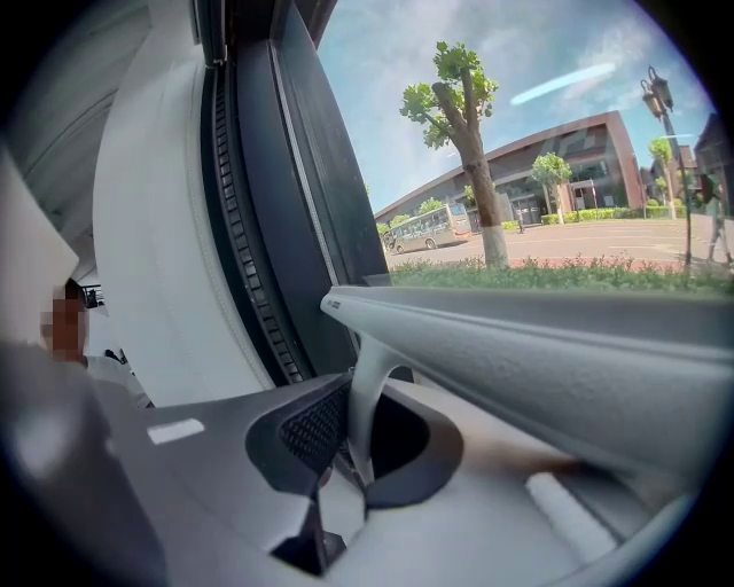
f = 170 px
**Question:** Tell me the distance between point (x=273, y=283) and point (x=229, y=330). (in meters)
**Answer:** 0.120 meters

**Question:** What's the depth of point (x=229, y=330) in this frame? (in meters)
**Answer:** 0.200 meters

**Question:** Estimate the true distance between point (x=254, y=214) and point (x=250, y=407). (in meters)
**Answer:** 0.166 meters

**Question:** Is point (x=250, y=407) set back farther from the camera than point (x=254, y=214)? (Y/N)
**Answer:** N

